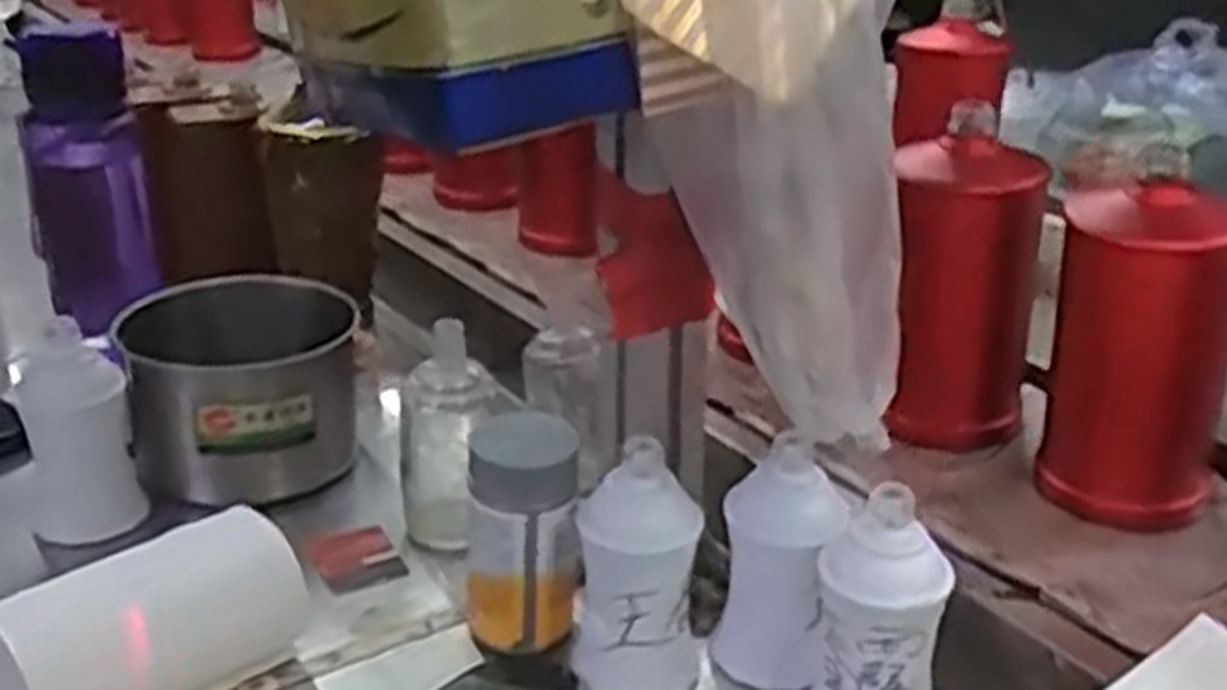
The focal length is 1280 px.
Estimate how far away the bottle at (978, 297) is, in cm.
72.7
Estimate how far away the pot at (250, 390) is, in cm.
76.5
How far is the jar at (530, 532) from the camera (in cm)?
60.9
